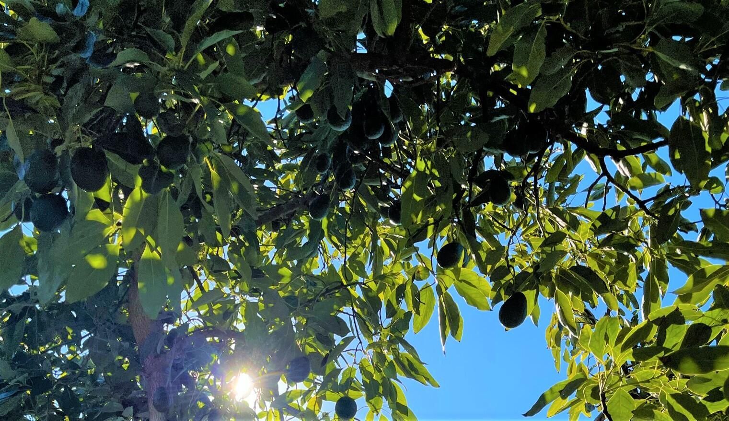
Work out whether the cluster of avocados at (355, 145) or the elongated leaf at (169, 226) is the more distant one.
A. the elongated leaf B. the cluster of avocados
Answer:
B. the cluster of avocados
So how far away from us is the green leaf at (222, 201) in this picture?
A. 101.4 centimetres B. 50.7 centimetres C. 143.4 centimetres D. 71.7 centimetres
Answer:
C. 143.4 centimetres
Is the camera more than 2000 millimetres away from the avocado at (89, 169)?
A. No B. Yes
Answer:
A. No
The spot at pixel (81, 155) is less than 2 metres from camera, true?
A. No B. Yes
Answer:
B. Yes
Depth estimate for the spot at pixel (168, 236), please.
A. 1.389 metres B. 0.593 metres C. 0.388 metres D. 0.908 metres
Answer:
A. 1.389 metres
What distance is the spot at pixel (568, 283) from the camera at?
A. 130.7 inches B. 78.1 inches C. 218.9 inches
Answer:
B. 78.1 inches
